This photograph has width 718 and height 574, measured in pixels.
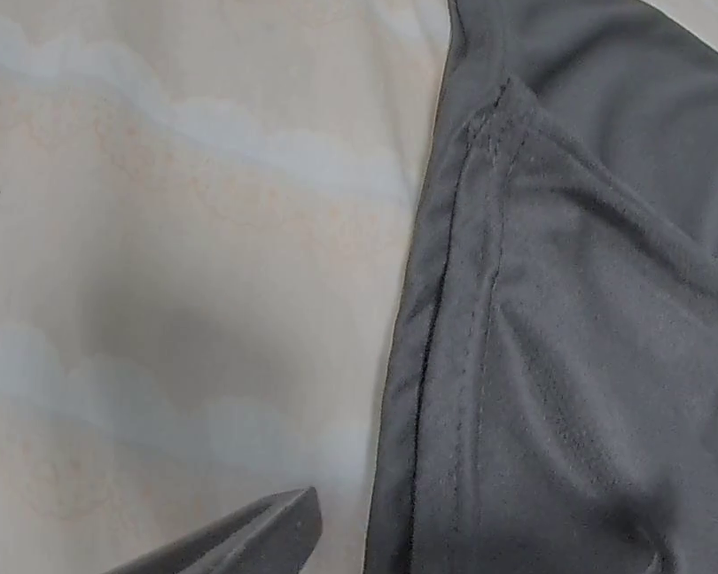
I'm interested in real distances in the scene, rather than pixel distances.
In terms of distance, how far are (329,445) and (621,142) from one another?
156 millimetres

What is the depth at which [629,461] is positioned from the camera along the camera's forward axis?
11.6 cm

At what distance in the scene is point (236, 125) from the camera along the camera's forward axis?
13.1 cm

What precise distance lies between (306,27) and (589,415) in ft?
0.508

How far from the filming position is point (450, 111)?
0.144 m

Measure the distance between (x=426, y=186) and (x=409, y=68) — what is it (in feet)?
0.163

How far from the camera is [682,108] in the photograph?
0.183 m

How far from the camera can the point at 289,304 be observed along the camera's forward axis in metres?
0.119

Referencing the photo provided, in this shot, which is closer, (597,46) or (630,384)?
(630,384)

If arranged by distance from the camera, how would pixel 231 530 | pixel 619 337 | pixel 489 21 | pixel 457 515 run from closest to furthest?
pixel 231 530
pixel 457 515
pixel 619 337
pixel 489 21

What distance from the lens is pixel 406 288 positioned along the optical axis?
0.414 ft

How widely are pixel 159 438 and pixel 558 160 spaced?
0.472ft

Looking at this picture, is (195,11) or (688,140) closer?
(195,11)

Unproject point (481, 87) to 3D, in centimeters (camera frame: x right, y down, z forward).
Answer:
(3.9, -6.9, 14.7)

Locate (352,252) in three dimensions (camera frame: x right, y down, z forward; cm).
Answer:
(-0.2, -0.9, 12.7)

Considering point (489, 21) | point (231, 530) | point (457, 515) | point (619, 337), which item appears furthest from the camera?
point (489, 21)

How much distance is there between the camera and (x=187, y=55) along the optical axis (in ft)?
0.439

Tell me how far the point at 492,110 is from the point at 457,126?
0.015m

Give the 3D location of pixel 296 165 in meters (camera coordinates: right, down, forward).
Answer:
(-0.018, -0.034, 0.132)

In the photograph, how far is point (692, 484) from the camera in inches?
4.63

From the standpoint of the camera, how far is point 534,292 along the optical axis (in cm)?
12.8

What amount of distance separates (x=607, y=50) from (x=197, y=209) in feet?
0.616

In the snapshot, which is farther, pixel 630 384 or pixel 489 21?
pixel 489 21
